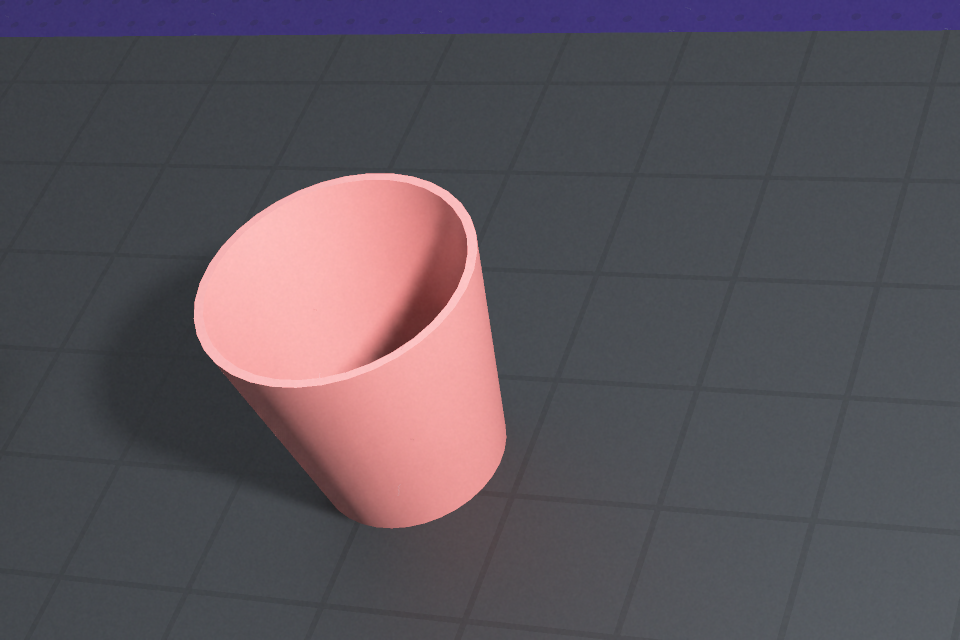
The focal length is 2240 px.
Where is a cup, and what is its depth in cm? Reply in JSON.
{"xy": [349, 311], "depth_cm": 73.3}
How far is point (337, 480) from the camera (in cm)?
69.4
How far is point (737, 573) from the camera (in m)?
0.664
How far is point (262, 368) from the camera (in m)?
0.711
